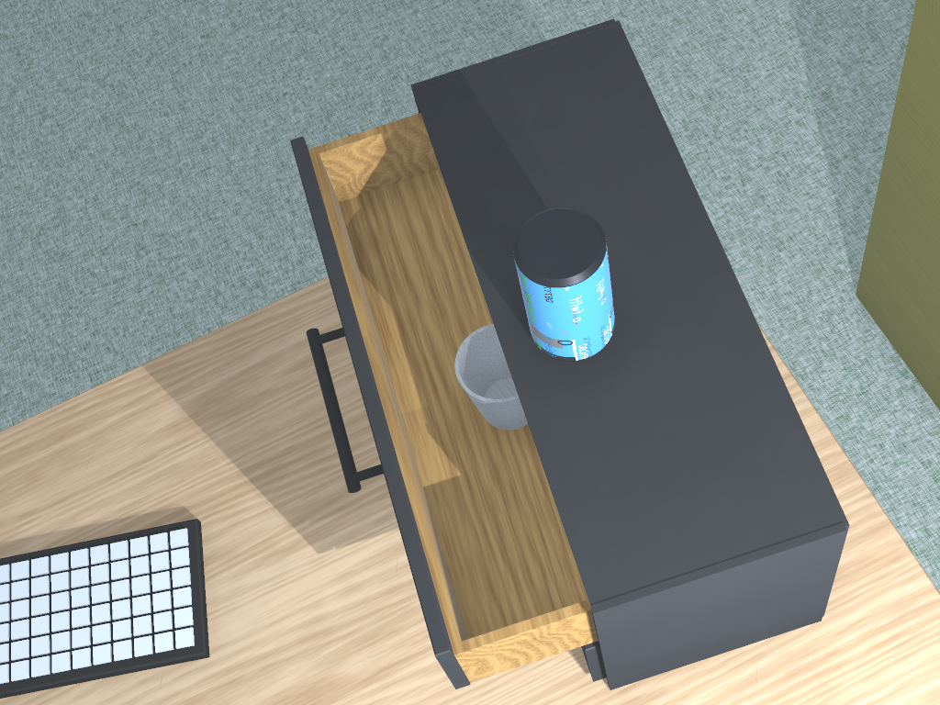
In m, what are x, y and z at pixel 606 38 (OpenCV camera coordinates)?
(0.119, -0.274, 1.202)

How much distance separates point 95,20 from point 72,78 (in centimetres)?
13.2

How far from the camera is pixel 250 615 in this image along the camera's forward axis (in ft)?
4.067

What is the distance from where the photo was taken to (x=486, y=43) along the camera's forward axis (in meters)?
2.353

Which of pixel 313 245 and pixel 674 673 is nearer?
pixel 674 673

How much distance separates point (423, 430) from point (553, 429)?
0.546 feet

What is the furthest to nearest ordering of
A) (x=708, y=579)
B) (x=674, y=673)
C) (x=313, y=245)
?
(x=313, y=245) > (x=674, y=673) > (x=708, y=579)

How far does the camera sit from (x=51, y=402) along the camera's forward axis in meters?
2.149

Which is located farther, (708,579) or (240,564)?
(240,564)

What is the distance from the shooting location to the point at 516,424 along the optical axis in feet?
3.758

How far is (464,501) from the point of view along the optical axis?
113.4 centimetres

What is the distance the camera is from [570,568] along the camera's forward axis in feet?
3.592

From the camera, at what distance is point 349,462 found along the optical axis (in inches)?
43.60

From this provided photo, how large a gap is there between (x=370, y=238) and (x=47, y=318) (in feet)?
3.689

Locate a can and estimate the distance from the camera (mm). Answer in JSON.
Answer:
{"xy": [565, 283], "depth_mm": 956}

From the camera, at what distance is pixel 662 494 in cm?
100.2

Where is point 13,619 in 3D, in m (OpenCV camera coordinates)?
(-0.415, 0.243, 1.254)

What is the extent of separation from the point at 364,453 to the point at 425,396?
141 mm
